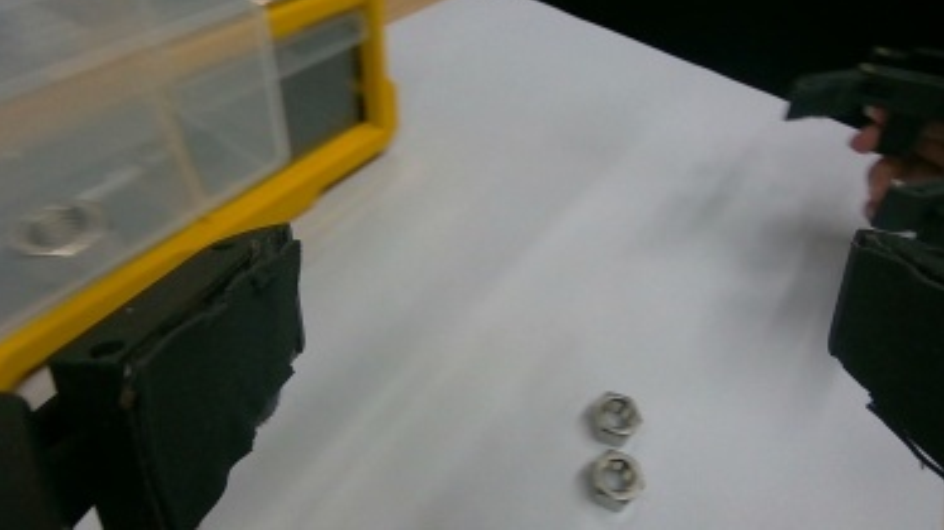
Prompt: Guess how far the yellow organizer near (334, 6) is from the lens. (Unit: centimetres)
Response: 28.6 centimetres

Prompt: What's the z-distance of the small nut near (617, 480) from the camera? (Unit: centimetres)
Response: 24.4 centimetres

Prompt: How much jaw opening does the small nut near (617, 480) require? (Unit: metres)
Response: 0.024 metres

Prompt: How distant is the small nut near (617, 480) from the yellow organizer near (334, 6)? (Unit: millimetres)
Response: 272 millimetres

